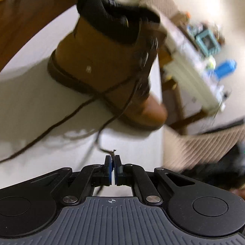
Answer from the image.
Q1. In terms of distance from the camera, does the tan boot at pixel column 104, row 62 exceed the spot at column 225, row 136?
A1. no

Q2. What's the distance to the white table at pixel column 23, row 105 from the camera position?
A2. 17.0 centimeters

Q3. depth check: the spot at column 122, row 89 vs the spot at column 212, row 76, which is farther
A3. the spot at column 212, row 76

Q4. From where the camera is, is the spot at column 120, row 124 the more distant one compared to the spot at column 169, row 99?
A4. no

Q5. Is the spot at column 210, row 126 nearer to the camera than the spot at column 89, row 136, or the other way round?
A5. the spot at column 89, row 136

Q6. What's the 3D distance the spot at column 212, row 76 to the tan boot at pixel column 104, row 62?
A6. 133.7 centimeters

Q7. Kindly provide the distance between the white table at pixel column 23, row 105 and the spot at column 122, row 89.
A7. 15.1 centimeters

